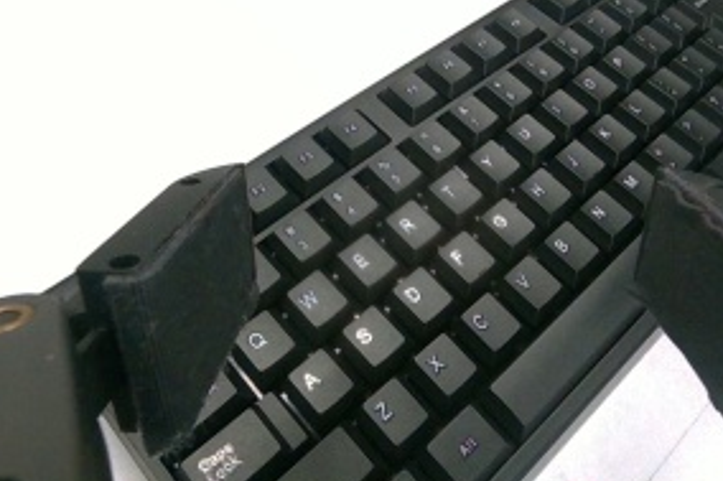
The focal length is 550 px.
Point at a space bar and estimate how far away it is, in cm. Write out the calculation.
Location: (523, 395)
Edge pixels: (552, 323), (592, 362)
Apparent size = √((592 − 552)² + (362 − 323)²) = 56 px
True size ≈ 1.6 cm
Depth = focal length × true size ÷ apparent size = 550 × 1.6 ÷ 56 = 15.7 cm
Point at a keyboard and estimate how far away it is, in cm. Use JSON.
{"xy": [449, 324], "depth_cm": 16.4}
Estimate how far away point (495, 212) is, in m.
0.177
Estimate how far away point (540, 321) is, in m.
0.165
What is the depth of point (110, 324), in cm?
7.4
